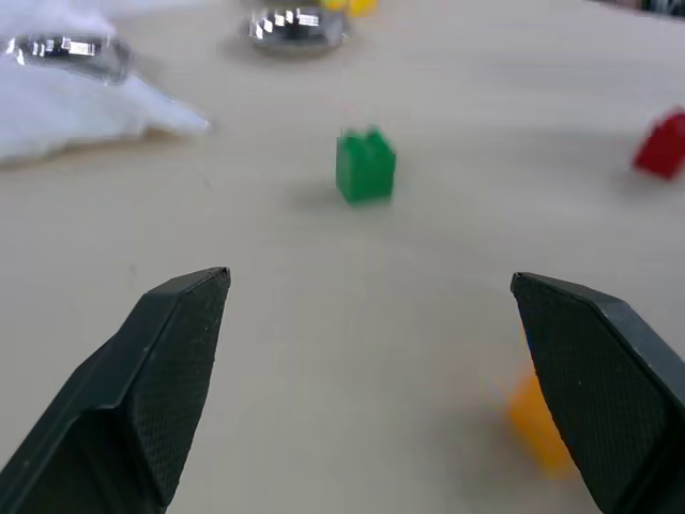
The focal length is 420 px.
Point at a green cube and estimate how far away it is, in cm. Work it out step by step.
Pixel: (365, 166)
Edge pixels: (366, 133), (366, 199)
Size in the image = 199 − 133 = 66 px
Real size ≈ 4.3 cm
Distance = focal length × real size ÷ size in the image = 420 × 4.3 ÷ 66 = 27.4 cm
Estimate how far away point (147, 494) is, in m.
0.065
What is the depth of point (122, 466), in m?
0.060
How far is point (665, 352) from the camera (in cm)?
6.4
